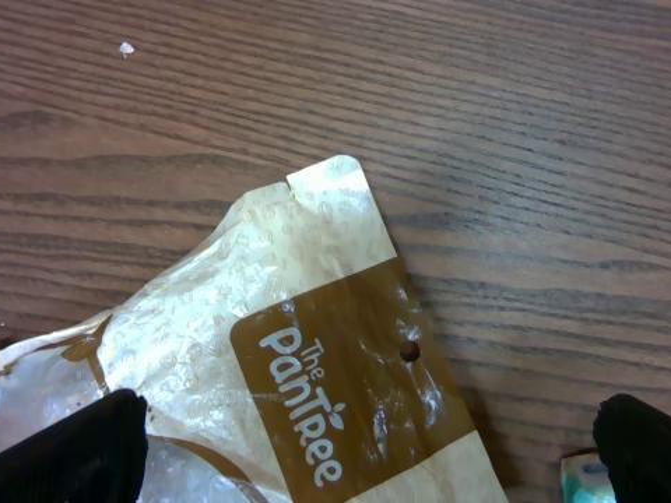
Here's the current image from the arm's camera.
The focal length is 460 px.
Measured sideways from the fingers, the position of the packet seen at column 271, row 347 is 4 cm to the left.
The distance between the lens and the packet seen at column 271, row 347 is 15 cm.
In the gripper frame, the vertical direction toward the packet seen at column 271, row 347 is down.
